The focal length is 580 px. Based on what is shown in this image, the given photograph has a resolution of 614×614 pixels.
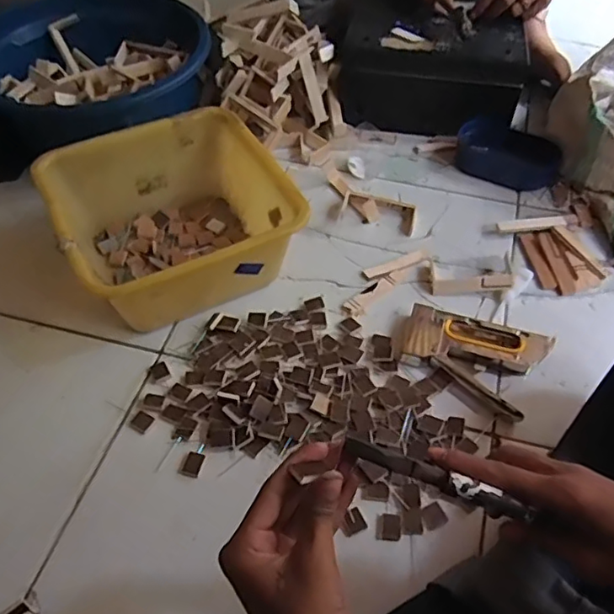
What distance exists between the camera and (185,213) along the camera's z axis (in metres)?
0.835

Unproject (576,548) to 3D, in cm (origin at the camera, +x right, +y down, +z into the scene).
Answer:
(17.3, 15.5, 35.6)

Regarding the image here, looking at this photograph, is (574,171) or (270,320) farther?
(574,171)

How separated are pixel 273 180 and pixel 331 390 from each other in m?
0.265

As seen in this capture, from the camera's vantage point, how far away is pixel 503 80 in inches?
34.06

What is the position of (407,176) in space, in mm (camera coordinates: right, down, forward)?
(155, -200, 899)

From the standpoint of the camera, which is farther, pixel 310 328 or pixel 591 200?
pixel 591 200

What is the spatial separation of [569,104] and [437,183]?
0.214m

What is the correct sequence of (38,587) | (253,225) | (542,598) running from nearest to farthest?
(542,598) → (38,587) → (253,225)

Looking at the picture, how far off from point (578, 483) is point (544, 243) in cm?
49.4

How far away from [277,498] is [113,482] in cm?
29.1

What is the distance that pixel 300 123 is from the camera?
94.3 centimetres

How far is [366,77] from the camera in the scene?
2.958 feet

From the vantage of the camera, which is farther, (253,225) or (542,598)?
(253,225)

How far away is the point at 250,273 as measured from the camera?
2.294 ft

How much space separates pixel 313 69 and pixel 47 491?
69.1cm

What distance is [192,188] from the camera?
0.839 metres

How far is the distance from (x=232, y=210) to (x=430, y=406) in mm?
405

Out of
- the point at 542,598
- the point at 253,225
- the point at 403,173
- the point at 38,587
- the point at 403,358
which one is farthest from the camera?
the point at 403,173

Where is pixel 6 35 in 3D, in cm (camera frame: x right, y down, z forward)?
(-45.9, -41.3, 92.2)

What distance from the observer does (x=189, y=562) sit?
540 mm

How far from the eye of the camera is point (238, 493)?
0.582 m

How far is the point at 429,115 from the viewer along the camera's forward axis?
3.077 ft
